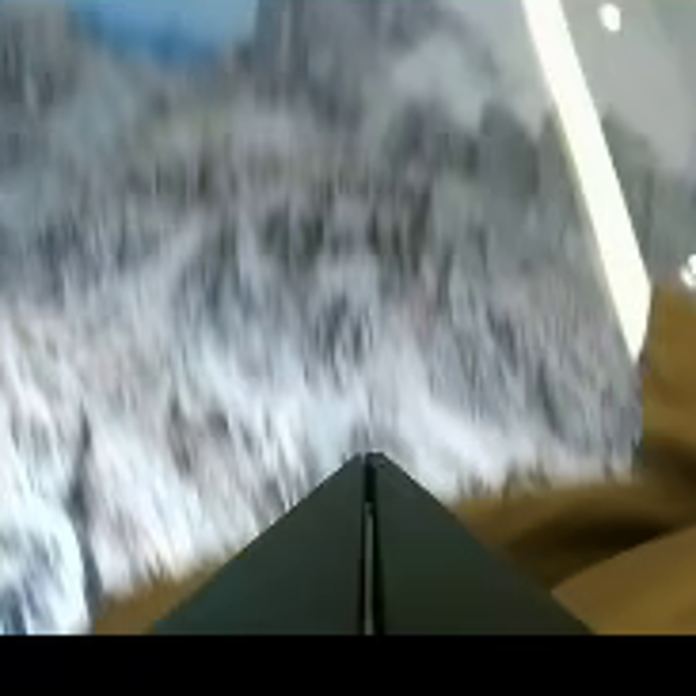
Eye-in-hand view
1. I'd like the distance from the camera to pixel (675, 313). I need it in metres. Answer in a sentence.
The estimated depth of pixel (675, 313) from the camera is 0.62m.
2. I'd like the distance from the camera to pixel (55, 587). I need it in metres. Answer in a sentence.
The estimated depth of pixel (55, 587) from the camera is 0.43m.
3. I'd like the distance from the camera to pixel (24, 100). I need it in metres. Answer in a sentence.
The estimated depth of pixel (24, 100) from the camera is 0.54m.
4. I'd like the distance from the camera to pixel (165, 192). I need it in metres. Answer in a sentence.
The estimated depth of pixel (165, 192) from the camera is 0.55m.
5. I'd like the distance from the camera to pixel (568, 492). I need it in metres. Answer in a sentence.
The estimated depth of pixel (568, 492) from the camera is 0.53m.
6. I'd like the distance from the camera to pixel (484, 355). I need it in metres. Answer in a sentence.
The estimated depth of pixel (484, 355) from the camera is 0.56m.
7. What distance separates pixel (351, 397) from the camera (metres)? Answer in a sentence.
Relative to the camera, pixel (351, 397) sits at a depth of 0.52m.
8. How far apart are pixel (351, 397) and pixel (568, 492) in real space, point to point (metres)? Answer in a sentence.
The real-world distance between pixel (351, 397) and pixel (568, 492) is approximately 0.14m.
